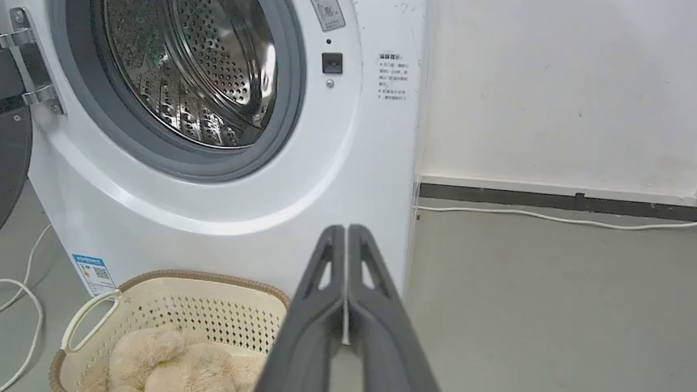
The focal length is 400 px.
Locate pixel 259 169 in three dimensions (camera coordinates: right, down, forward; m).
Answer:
(-0.121, -0.036, 0.534)

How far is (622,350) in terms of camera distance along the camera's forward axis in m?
0.68

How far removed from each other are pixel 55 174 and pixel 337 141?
45.4cm

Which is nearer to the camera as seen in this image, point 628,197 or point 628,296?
point 628,296

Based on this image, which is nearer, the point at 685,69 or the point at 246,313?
the point at 246,313

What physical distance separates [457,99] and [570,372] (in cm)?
61.0

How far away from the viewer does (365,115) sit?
1.431 feet

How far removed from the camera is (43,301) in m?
0.79

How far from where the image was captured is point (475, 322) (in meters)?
0.74

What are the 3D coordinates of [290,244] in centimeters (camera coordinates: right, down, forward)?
(-8.2, 6.8, 55.7)

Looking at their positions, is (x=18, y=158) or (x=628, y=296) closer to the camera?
(x=18, y=158)

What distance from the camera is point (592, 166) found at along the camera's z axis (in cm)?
96.6

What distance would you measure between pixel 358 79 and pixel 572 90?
67.0 centimetres

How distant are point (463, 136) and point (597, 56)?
0.32m

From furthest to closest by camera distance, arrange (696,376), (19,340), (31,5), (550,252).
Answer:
1. (550,252)
2. (19,340)
3. (696,376)
4. (31,5)

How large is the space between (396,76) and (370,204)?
0.16 metres

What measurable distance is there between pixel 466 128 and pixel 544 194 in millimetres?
270

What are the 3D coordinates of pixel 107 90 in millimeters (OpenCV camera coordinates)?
(-342, -150, 556)

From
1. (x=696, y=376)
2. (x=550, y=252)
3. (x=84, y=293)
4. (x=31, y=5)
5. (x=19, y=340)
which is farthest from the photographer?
(x=550, y=252)

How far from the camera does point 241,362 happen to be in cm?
57.9

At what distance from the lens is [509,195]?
1048mm

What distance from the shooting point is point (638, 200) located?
97.4cm

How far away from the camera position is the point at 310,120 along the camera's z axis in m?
0.48
